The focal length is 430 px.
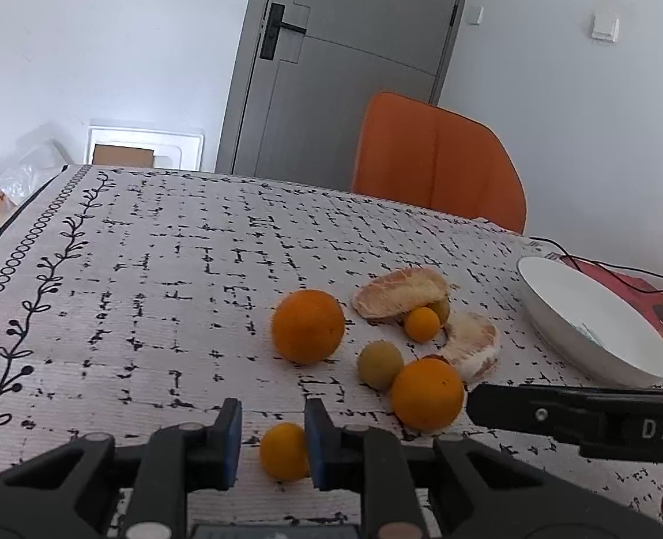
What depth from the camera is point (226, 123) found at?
159.2 centimetres

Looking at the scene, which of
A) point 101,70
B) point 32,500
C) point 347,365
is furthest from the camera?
point 101,70

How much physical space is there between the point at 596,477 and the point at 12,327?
1.166 feet

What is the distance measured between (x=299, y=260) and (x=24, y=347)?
21.6 centimetres

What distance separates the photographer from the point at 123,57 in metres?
1.346

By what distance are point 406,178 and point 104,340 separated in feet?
2.380

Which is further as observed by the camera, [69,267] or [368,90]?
[368,90]

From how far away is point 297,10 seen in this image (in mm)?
1450

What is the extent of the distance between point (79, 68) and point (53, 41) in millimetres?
169

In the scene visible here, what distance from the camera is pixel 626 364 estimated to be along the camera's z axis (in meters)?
0.278

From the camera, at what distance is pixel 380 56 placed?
163.3cm

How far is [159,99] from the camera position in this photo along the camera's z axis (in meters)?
1.472

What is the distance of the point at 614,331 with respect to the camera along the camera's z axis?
0.404 meters

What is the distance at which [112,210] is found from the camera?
344 mm

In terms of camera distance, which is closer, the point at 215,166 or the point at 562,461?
the point at 562,461

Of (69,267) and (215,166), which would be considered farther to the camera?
(215,166)

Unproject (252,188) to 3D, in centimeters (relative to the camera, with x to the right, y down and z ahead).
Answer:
(-8.9, -9.4, 48.7)

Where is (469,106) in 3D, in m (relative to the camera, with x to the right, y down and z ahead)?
(0.570, -0.664, 1.599)

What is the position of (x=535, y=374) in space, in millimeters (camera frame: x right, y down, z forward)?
(157, 76, 294)

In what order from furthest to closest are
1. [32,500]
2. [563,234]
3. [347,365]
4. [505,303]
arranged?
[563,234] > [505,303] > [347,365] > [32,500]

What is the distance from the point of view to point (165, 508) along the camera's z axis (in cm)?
6.0

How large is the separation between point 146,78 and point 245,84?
0.385m

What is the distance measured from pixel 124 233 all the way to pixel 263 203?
0.168m
